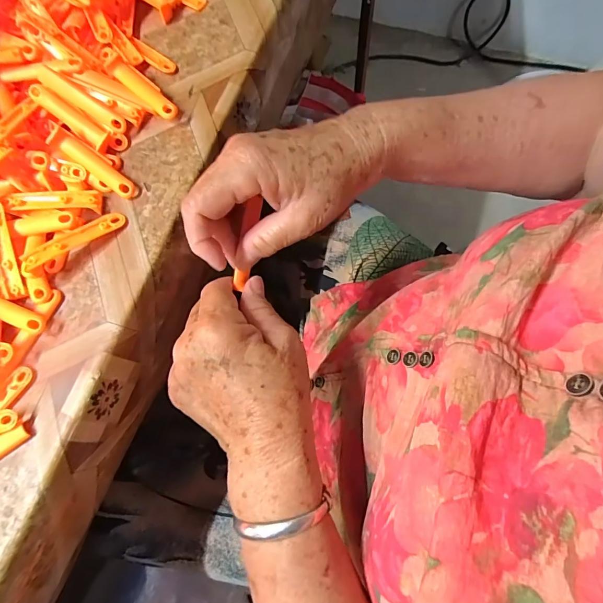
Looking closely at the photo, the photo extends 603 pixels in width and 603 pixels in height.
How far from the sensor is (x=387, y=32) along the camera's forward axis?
1.445 m

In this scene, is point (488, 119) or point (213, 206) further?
point (488, 119)

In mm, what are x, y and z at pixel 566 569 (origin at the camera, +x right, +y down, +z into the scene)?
(99, 100, 141)

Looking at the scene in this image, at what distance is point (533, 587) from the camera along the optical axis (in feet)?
0.483

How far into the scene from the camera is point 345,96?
1015 millimetres

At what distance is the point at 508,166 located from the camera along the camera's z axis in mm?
276

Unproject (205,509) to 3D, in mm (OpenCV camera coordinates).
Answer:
(-100, 218, 396)

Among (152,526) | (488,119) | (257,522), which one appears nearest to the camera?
(257,522)

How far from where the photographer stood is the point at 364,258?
45.9cm

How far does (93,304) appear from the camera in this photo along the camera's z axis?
28.5 cm

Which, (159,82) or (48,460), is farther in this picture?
(159,82)

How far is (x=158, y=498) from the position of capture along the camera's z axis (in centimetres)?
40.9

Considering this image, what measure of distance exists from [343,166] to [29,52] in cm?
29.7

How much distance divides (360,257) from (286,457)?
11.82 inches

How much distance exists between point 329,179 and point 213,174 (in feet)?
0.222

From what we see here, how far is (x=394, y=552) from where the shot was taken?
0.192 meters

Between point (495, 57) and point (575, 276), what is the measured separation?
1.504 metres

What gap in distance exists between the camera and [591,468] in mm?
148

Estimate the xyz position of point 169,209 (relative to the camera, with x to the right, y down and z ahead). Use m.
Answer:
(-0.106, -0.073, 0.302)

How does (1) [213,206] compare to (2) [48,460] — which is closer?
(1) [213,206]

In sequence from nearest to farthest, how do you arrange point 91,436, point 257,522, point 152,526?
point 257,522 < point 91,436 < point 152,526

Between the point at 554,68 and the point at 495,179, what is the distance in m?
1.449

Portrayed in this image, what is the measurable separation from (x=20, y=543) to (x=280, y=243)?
0.848ft
